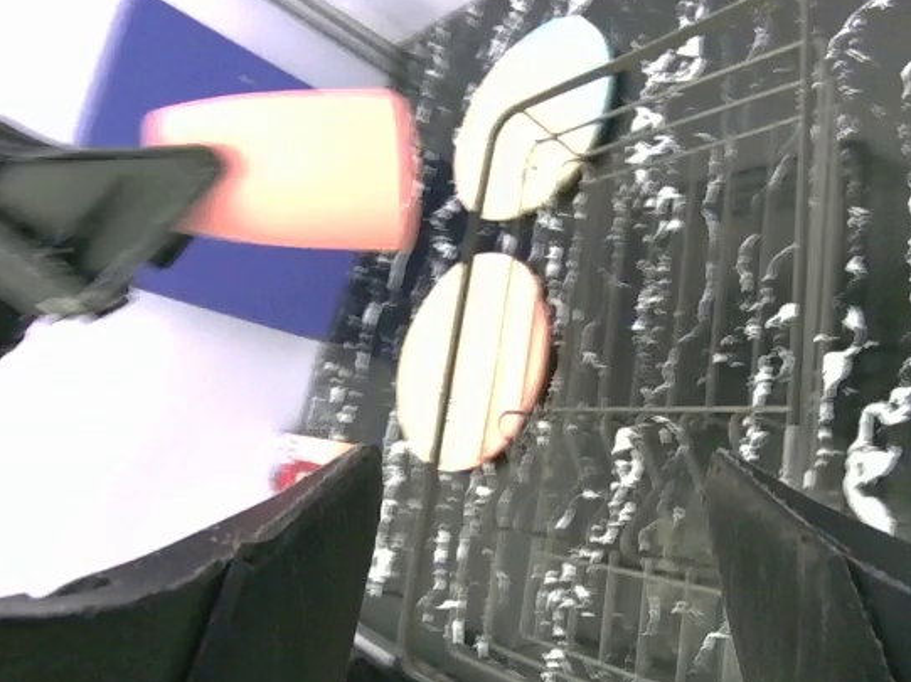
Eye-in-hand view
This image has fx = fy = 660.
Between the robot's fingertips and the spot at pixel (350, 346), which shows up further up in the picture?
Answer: The spot at pixel (350, 346)
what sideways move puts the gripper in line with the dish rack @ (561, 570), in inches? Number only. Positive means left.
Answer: -0.6
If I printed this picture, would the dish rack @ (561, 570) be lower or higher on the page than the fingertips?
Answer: Lower
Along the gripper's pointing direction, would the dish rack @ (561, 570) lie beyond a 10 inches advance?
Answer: No
